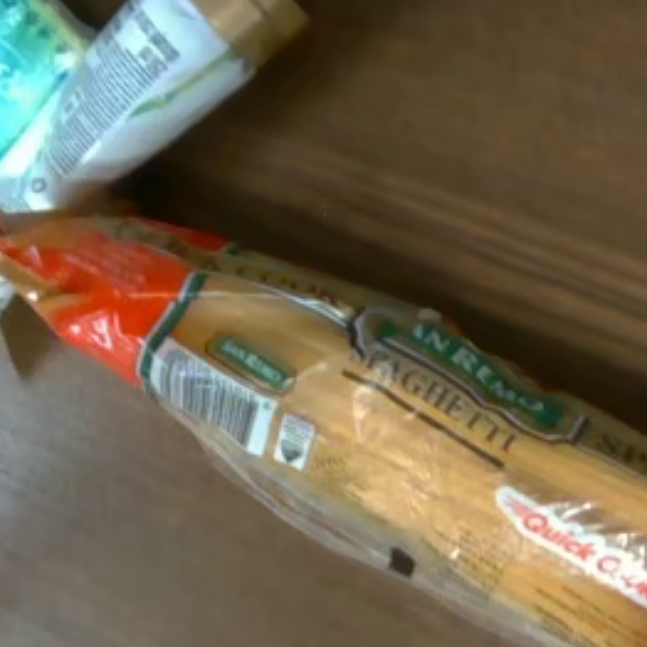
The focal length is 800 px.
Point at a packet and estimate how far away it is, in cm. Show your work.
Pixel: (455, 472)
Edges: (443, 595), (557, 393)
Apparent size = √((557 - 443)² + (595 - 393)²) = 232 px
True size ≈ 6.9 cm
Distance from the camera = focal length · true size / apparent size = 800 · 6.9 / 232 = 23.8 cm
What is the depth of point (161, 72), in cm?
26.9
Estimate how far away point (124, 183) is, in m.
0.32
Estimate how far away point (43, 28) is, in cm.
30.5
